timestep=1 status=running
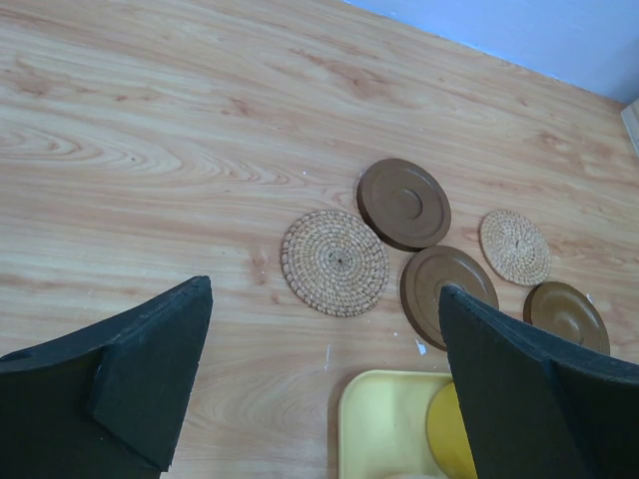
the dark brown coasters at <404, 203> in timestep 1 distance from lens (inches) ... 16.6
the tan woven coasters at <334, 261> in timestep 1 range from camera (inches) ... 14.5
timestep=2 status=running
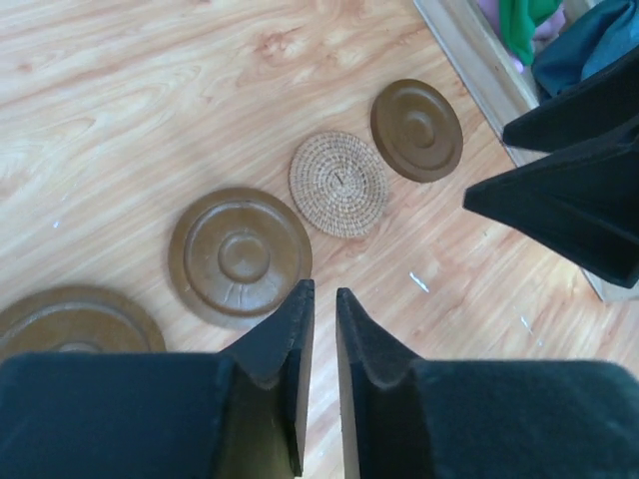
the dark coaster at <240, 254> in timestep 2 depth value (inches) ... 11.8
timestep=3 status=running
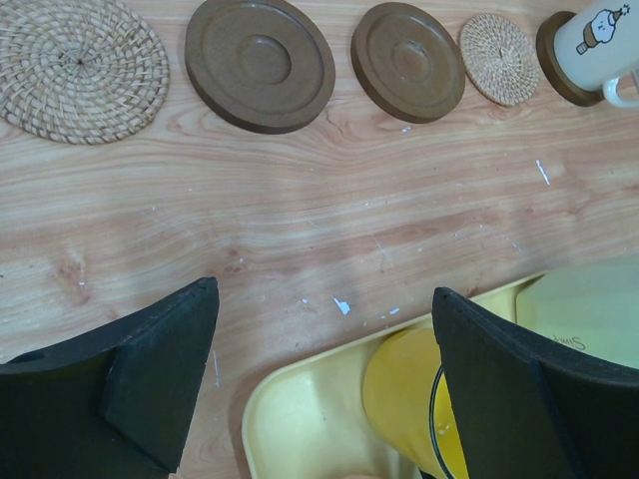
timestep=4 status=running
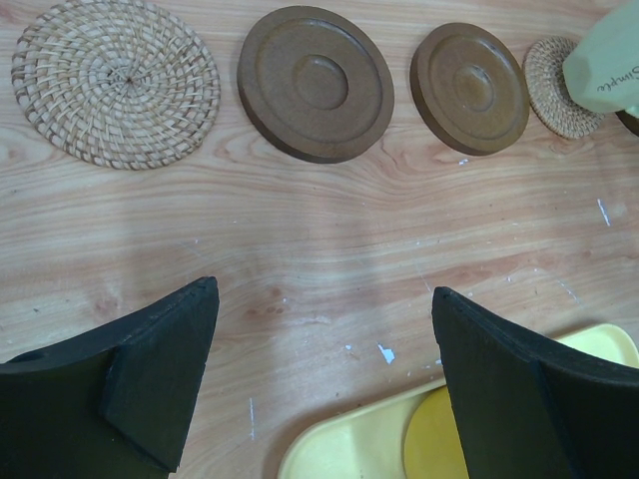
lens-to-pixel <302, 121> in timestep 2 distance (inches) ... 13.8
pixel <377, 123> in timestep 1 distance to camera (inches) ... 18.5
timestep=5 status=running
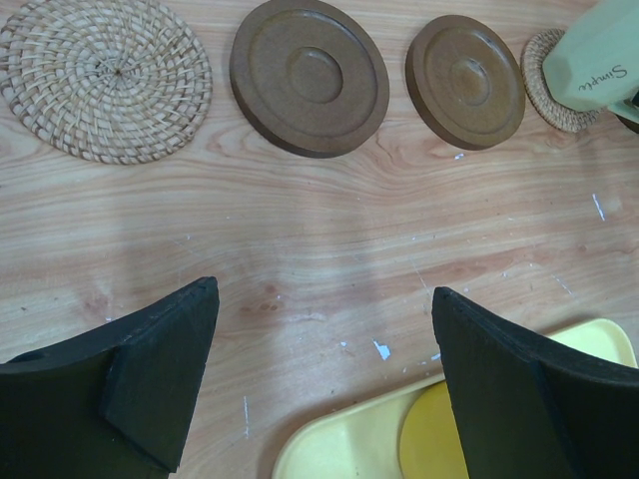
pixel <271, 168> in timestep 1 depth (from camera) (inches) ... 15.4
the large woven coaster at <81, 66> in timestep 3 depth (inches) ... 9.4
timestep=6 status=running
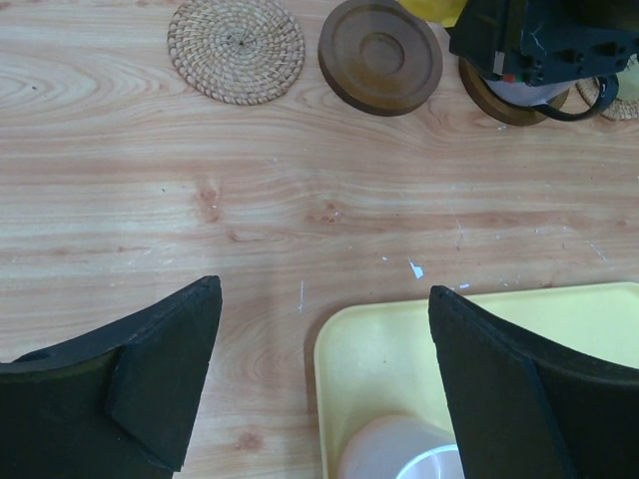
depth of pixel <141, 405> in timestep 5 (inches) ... 3.5
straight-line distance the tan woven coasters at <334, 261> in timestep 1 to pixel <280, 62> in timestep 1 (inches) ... 10.1
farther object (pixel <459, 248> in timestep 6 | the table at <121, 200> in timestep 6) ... pixel <459, 248> in timestep 6
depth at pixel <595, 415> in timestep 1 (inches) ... 2.4
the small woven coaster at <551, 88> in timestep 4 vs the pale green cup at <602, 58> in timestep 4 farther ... small woven coaster
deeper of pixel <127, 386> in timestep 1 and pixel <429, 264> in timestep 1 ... pixel <429, 264> in timestep 1
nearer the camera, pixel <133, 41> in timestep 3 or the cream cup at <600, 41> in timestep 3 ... pixel <133, 41> in timestep 3
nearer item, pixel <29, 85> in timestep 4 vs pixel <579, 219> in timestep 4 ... pixel <29, 85> in timestep 4
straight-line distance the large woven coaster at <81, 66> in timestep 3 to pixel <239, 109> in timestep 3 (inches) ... 3.8
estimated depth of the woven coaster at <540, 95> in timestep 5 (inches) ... 13.3
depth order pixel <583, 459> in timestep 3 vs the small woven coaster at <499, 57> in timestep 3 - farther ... small woven coaster at <499, 57> in timestep 3
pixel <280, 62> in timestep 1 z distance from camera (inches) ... 18.0
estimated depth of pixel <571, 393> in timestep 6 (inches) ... 2.5
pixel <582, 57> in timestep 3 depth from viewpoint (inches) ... 15.2
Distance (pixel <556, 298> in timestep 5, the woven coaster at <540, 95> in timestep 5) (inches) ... 6.9
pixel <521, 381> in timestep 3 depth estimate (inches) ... 3.1
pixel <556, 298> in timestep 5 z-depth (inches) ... 12.4
